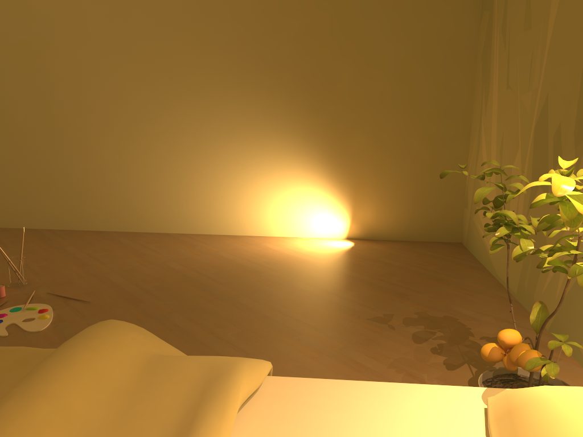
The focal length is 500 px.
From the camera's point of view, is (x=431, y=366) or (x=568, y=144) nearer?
(x=431, y=366)

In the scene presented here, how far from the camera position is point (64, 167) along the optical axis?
13.2ft

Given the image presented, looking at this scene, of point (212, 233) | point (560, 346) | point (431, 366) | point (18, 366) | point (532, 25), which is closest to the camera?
point (18, 366)

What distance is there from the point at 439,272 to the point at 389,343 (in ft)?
3.69

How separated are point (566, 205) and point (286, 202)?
299 cm

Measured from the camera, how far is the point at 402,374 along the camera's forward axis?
1.93 m

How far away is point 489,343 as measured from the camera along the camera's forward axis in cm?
144

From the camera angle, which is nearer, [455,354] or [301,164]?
[455,354]

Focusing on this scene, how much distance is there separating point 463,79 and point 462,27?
36cm

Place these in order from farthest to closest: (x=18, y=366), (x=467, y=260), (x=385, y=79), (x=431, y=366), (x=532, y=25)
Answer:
(x=385, y=79) → (x=467, y=260) → (x=532, y=25) → (x=431, y=366) → (x=18, y=366)

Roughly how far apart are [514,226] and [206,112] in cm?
282

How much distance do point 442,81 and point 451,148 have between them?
50cm

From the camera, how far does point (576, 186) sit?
1183mm

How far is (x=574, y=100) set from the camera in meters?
2.14

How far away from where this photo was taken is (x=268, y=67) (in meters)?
3.75

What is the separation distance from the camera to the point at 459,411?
104 centimetres

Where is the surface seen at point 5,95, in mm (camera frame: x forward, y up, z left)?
(3952, 960, 2235)

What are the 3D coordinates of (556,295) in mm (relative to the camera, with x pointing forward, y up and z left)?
(2254, -342, -1183)

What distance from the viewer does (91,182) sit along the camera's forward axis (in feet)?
13.3

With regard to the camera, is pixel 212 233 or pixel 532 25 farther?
pixel 212 233

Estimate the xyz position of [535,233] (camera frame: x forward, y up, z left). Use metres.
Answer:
(1.54, -0.05, -0.74)

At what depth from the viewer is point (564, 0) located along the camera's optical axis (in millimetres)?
2263

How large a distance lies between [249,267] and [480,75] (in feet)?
6.84
